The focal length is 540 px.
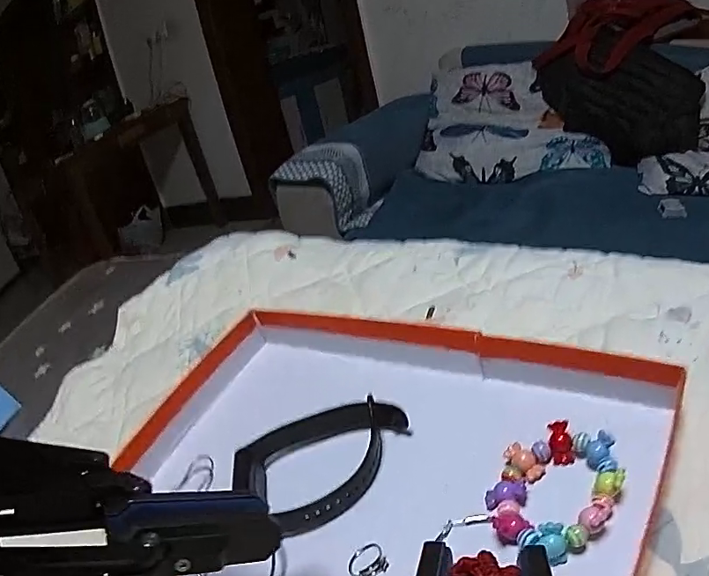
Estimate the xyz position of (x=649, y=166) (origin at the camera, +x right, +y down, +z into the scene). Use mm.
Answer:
(743, -355, 1252)

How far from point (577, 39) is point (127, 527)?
1.626 m

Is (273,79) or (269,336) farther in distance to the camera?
(273,79)

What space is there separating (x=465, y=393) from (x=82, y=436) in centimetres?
31.0

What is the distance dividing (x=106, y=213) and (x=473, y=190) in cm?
209.7

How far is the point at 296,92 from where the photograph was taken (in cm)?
306.7

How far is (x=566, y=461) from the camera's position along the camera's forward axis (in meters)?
0.225

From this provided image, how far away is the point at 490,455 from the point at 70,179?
7.900 feet

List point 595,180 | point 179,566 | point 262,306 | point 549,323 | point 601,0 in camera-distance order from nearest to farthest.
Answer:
point 179,566
point 549,323
point 262,306
point 595,180
point 601,0

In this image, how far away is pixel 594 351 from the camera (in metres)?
0.245

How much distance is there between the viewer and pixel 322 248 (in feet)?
1.676

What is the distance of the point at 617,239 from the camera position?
1.041 meters

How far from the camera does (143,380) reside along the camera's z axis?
1.392ft

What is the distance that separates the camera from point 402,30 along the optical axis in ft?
6.158

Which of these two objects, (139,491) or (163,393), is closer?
(139,491)

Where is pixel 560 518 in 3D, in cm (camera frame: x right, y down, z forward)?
(8.6, 9.7, 20.2)

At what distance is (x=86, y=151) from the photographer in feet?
7.181

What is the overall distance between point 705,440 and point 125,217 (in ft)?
10.053

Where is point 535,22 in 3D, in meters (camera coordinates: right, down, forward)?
(0.542, -0.937, 1.623)

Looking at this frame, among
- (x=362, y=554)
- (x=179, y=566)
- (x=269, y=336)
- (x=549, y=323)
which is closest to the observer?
(x=179, y=566)

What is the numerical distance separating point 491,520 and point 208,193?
2833 mm

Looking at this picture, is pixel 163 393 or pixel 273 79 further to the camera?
pixel 273 79

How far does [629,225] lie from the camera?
42.34 inches
